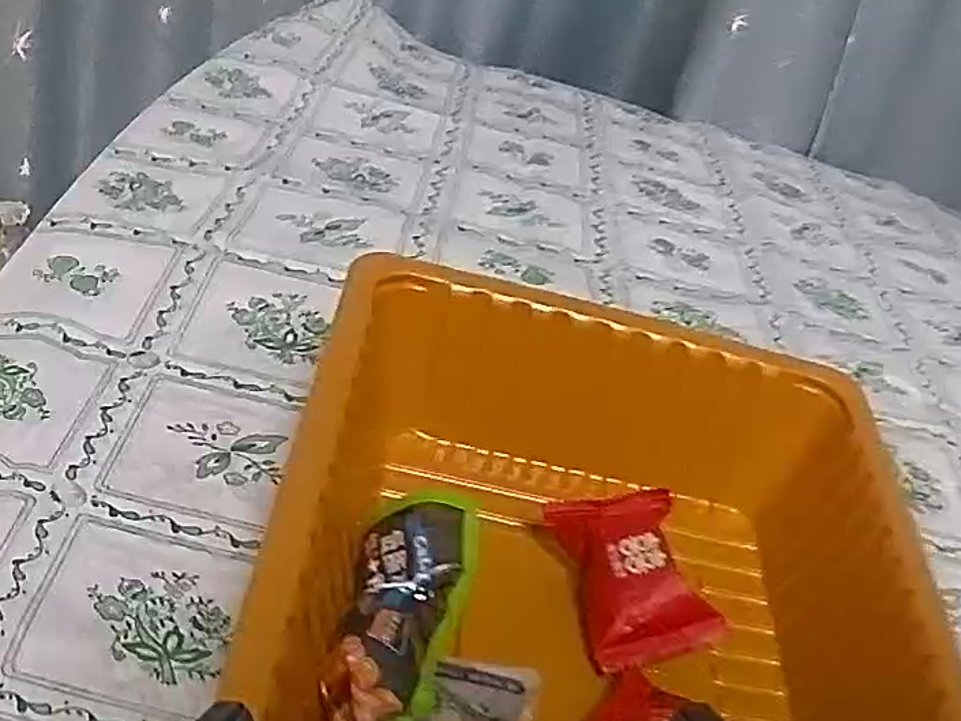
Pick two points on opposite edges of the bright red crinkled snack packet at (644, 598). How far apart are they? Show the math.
Actual size: about 6.0 cm
Endpoints: (609, 499), (665, 657)
Apparent size = sqrt((665 - 609)^2 + (657 - 499)^2) = 168 px
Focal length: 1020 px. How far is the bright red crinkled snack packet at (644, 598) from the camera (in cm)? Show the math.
Distance from the camera = focal length * actual size / apparent size = 1020 * 6.0 / 168 = 36.4 cm
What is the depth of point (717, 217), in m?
0.66
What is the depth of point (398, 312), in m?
0.39
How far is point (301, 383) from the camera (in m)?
0.43
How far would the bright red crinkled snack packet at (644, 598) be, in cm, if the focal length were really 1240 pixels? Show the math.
Distance from the camera = focal length * actual size / apparent size = 1240 * 6.0 / 168 = 44.3 cm
